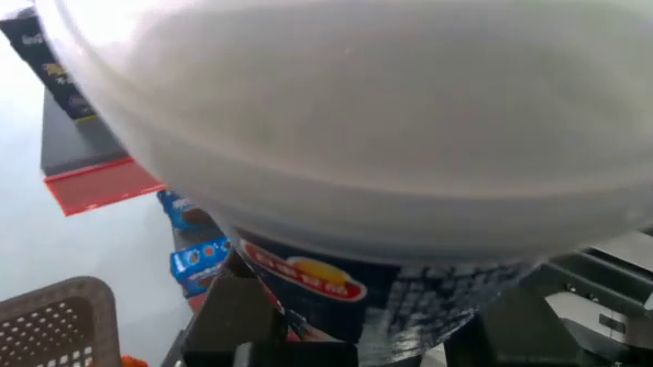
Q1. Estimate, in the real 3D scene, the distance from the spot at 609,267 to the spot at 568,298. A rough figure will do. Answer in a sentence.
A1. distance from the spot at 609,267 to the spot at 568,298 is roughly 6 cm

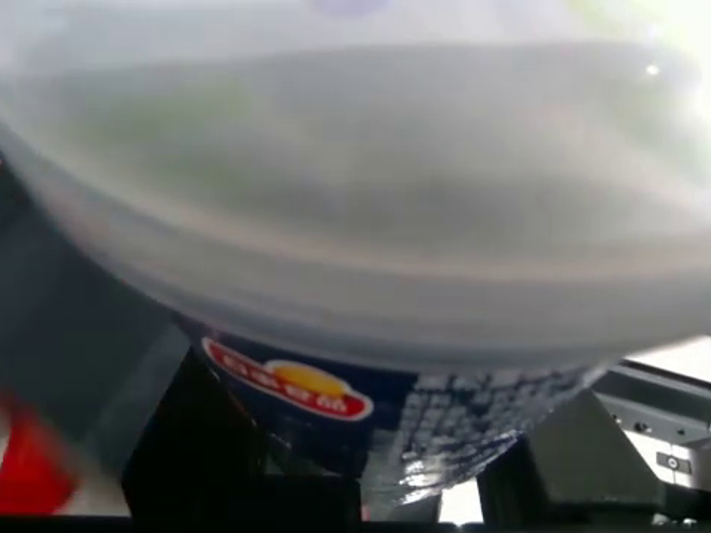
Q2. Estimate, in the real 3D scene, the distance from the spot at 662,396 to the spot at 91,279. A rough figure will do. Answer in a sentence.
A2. distance from the spot at 662,396 to the spot at 91,279 is roughly 47 cm

